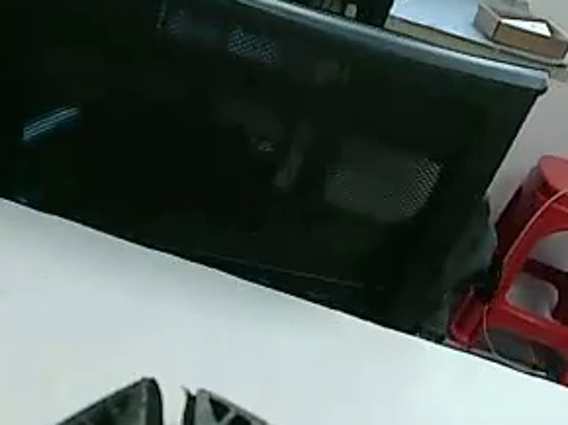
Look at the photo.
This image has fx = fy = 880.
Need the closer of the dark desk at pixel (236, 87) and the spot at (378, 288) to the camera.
dark desk at pixel (236, 87)

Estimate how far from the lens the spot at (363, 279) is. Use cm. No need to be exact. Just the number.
78

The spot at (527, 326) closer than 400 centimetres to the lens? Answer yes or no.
yes

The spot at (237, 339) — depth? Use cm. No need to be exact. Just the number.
56

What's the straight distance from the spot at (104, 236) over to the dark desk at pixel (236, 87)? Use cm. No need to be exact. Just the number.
15

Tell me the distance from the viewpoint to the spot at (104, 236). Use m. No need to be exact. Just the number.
0.63

